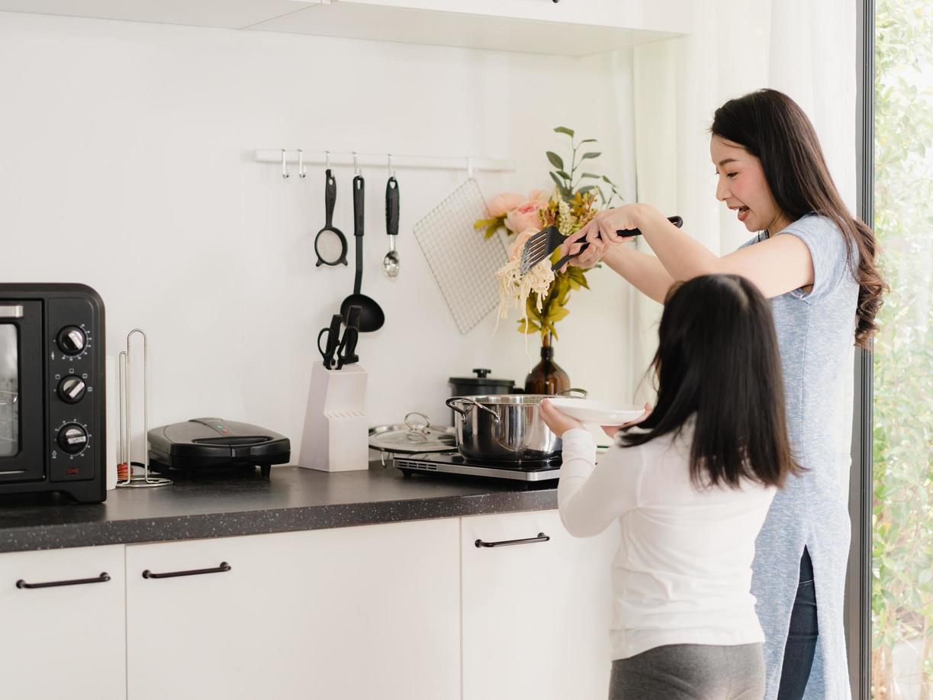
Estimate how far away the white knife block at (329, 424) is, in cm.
214.8
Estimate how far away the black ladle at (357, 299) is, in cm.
232.6
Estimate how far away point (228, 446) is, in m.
1.991
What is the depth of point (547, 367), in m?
2.379
